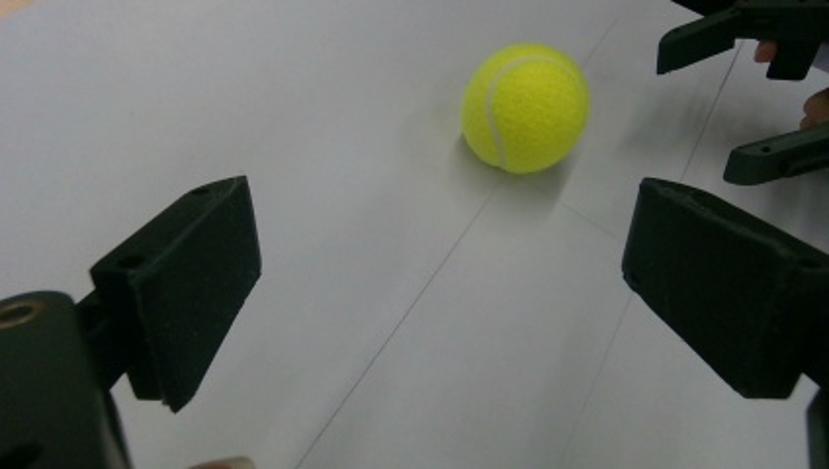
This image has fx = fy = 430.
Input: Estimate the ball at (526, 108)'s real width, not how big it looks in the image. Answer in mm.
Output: 62 millimeters.
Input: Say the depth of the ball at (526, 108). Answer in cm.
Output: 20.0 centimeters.
